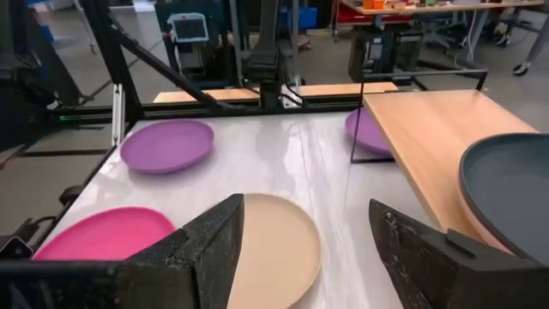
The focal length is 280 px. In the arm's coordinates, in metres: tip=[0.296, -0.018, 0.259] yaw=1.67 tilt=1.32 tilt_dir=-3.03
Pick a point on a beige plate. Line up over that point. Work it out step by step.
Beige plate: at (274, 249)
Where the gripper would land: below the picture
Gap right in the picture: about -0.025 m
Gap up in the picture: about 0.169 m
Picture right, in the arm's axes = (cos(yaw), sin(yaw)) = (cos(1.67), sin(1.67)) = (-0.099, 0.995)
Picture up, in the arm's axes = (-sin(yaw), cos(yaw)) = (-0.995, -0.099)
Move = gap right * picture right + gap up * picture up = -0.025 * (-0.099, 0.995) + 0.169 * (-0.995, -0.099) = (-0.166, -0.042) m
Goal = tip + move = (0.296, -0.018) + (-0.166, -0.042) = (0.130, -0.060) m
Distance to move = sqrt((-0.166)^2 + (-0.042)^2) = 0.171 m
Lined up already (within 0.02 m)? 0.171 >= 0.02, so no
